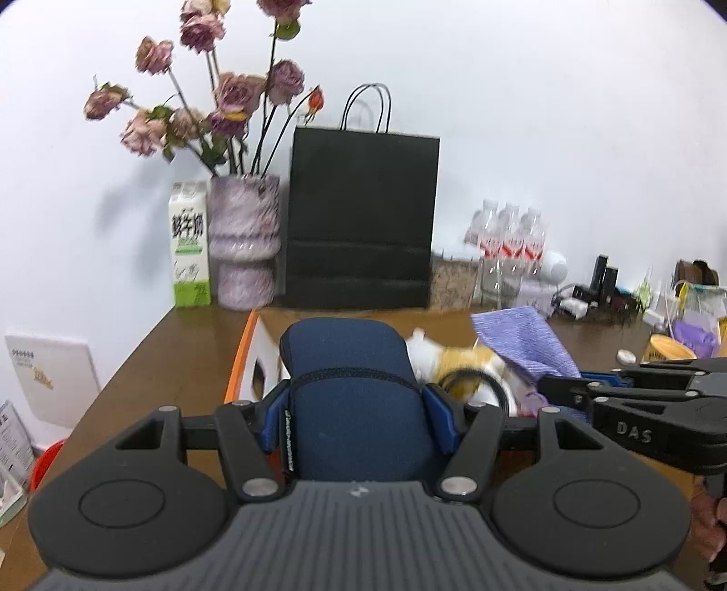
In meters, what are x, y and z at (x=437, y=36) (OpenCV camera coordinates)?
(0.165, -0.575, 0.546)

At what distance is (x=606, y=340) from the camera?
56.2 cm

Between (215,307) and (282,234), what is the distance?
0.616ft

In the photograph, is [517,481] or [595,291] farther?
[595,291]

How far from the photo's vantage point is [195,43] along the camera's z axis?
312 millimetres

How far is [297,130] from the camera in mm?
509

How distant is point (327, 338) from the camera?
0.508 feet

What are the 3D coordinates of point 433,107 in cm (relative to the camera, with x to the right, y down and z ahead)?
(15.1, -40.7, 60.8)

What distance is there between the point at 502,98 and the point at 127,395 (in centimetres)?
87.2

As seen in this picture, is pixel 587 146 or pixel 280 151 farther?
pixel 587 146

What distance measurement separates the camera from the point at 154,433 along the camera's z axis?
80mm

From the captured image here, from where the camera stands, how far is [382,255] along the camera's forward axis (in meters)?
0.591

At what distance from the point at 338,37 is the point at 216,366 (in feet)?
2.135

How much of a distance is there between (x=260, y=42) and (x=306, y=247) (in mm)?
450

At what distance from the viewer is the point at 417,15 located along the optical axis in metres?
0.524

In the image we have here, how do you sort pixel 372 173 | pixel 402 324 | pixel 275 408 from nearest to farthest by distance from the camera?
pixel 275 408
pixel 402 324
pixel 372 173

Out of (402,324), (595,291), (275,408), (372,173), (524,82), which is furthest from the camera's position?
(595,291)

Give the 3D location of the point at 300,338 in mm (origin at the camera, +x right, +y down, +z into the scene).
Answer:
(-28, 15, 156)

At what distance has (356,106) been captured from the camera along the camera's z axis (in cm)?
59.4

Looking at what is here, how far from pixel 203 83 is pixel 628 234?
1.168m

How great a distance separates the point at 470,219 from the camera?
704mm

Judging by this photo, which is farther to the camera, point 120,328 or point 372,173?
point 120,328

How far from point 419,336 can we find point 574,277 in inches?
24.95
